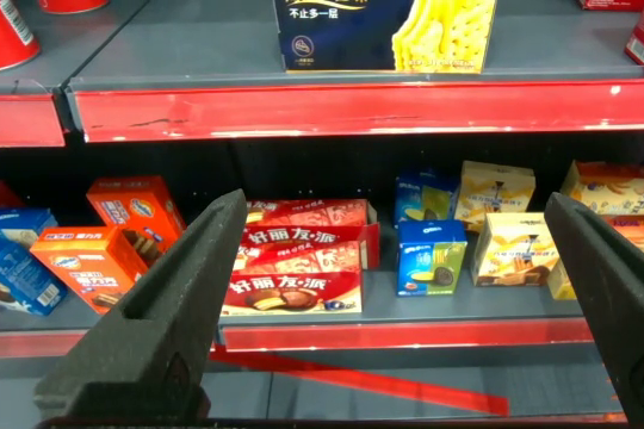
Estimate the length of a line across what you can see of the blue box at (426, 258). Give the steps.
Real size ≈ 9.7 cm
Edges: (400, 258), (463, 258)
Apparent size = 463 - 400 = 63 px
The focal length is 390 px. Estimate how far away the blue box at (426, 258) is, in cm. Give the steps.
Distance = focal length * real size / apparent size = 390 * 9.7 / 63 = 60.0 cm
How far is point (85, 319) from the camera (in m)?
0.632
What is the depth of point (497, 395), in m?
0.905
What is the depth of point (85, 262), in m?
0.526
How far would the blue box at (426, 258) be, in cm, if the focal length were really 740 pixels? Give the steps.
Distance = focal length * real size / apparent size = 740 * 9.7 / 63 = 113.9 cm
